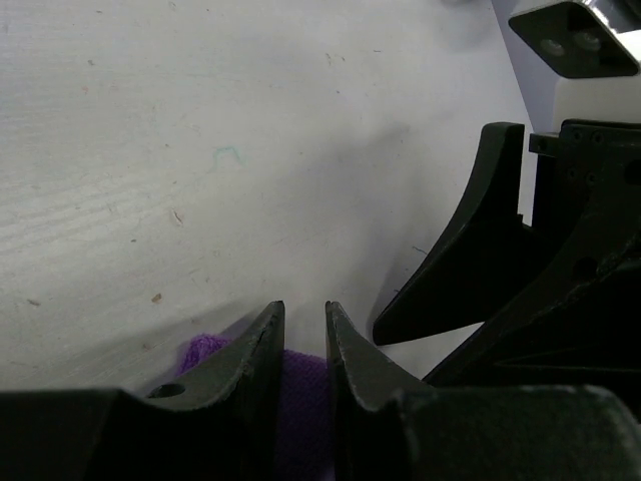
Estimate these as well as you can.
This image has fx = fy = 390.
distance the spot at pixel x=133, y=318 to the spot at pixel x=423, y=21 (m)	0.35
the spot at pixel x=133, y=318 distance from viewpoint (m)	0.12
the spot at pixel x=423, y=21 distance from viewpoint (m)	0.35
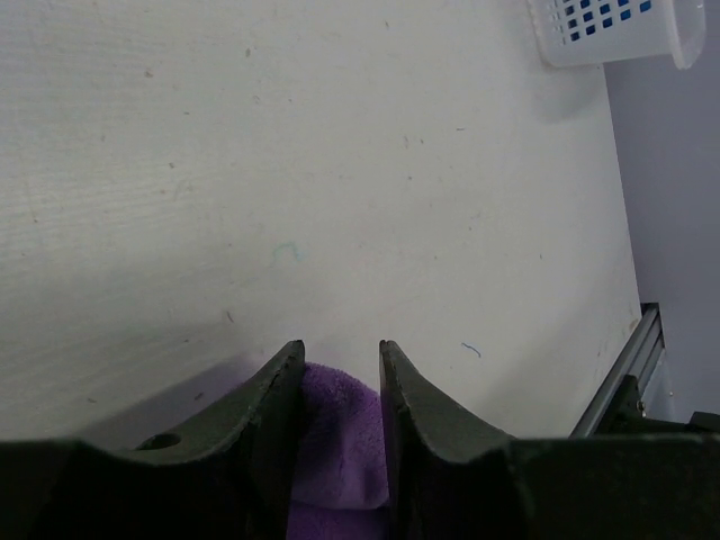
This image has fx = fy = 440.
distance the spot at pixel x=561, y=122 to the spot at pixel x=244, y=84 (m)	0.36
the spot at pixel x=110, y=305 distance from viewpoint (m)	0.13
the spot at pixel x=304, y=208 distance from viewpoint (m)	0.19
